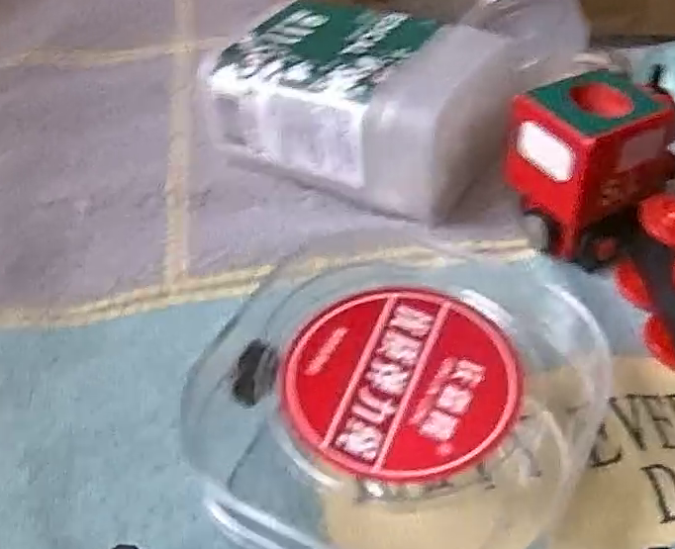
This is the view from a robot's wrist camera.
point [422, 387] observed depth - 13.0 centimeters.
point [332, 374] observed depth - 13.3 centimeters.
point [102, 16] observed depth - 32.8 centimeters.
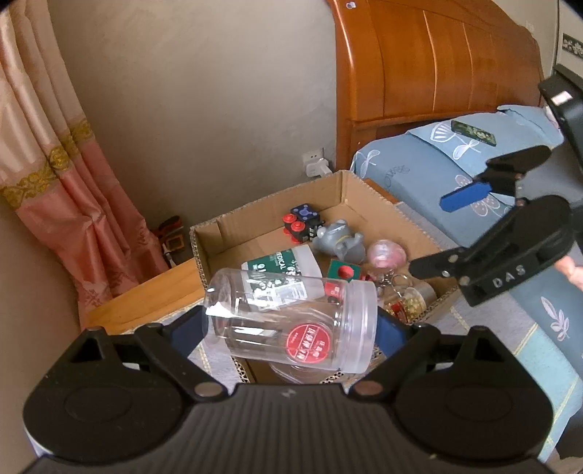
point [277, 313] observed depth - 11.6 centimeters.
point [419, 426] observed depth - 4.4 centimeters.
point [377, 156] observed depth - 72.9 centimeters.
